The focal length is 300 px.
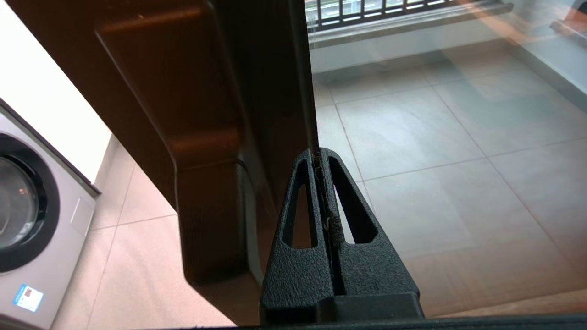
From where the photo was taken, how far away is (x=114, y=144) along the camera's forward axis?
5.784 feet

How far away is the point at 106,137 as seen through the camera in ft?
5.614

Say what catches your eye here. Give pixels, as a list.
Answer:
- handle [202, 151]
